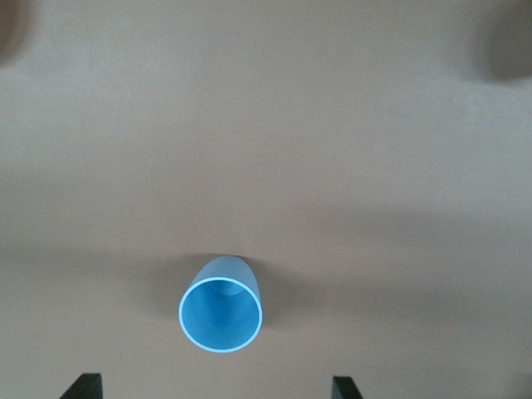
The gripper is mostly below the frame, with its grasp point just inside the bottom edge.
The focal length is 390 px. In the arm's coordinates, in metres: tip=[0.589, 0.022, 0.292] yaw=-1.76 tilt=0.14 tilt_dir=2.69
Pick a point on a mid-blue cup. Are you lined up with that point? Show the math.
Mid-blue cup: pixel (221, 313)
Spot straight below the gripper: (243, 230)
Offset right in the image: about -0.026 m
Offset up in the image: about -0.087 m
Image right, in the arm's axes = (cos(yaw), sin(yaw)) = (cos(-1.76), sin(-1.76)) = (-0.188, -0.982)
Image up, in the arm's axes = (-sin(yaw), cos(yaw)) = (0.982, -0.188)
Move = offset right * image right + offset up * image up = -0.026 * (-0.188, -0.982) + (-0.087) * (0.982, -0.188) = (-0.081, 0.042) m
New position = tip + move = (0.589, 0.022) + (-0.081, 0.042) = (0.508, 0.064) m
Length of the move = sqrt((-0.081)^2 + 0.042^2) = 0.091 m
Lined up (within 0.02 m)? 0.091 >= 0.02, so no
